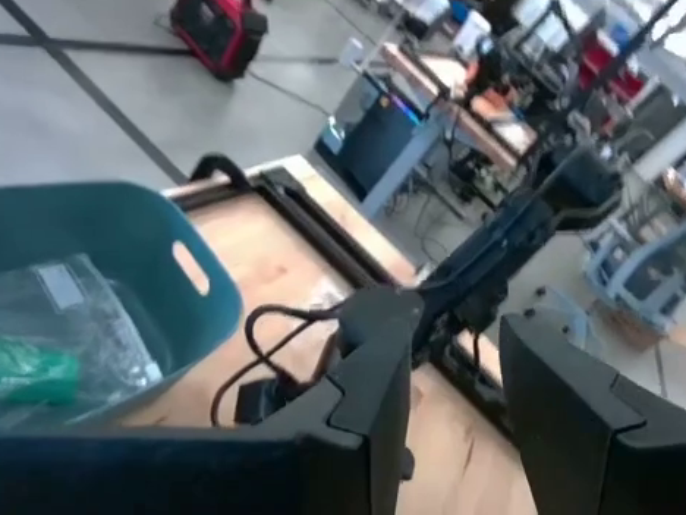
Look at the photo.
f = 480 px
> Which way, left or right, should you tell someone standing in front of the camera and facing it to turn so the green bandage near [8, 371] is straight ahead?
Right.
> Would the teal bin near [154, 228] be right of centre in a horizontally flipped copy of this image?
Yes.
